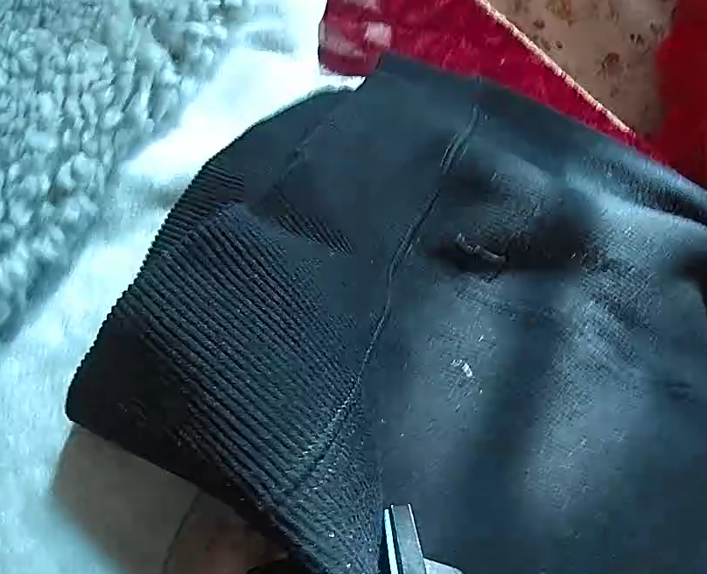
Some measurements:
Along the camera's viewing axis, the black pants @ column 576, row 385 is 6.0 inches out.
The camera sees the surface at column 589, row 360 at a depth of 6.3 inches.
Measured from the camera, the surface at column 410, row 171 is 7.2 inches away.
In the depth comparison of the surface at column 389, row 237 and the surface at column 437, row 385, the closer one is the surface at column 437, row 385.
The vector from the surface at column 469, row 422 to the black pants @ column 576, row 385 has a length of 1.6 inches.
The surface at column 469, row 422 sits 5.5 inches from the camera.
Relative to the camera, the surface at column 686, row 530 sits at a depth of 5.3 inches.
